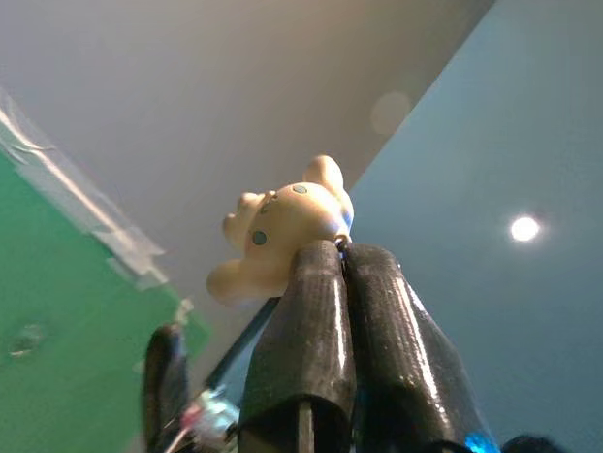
Prompt: Could you figure out which of the spot at <102, 45> and the spot at <267, 245> is farther away?
Response: the spot at <102, 45>

Prompt: The spot at <11, 162> or the spot at <141, 247>, farther from camera?
Response: the spot at <141, 247>

Prompt: Let me know whether the spot at <260, 234> is farther from the camera than 5 centimeters. Answer yes or no.
Response: yes

Prompt: Say the depth of the spot at <359, 301>. Round it.
Response: 7 centimeters

Prompt: From the spot at <11, 162>, how far is the spot at <359, 301>? Round it.
Response: 49 centimeters

Prompt: What distance is the spot at <116, 252> from the camera at? Round it.
Response: 53 centimeters

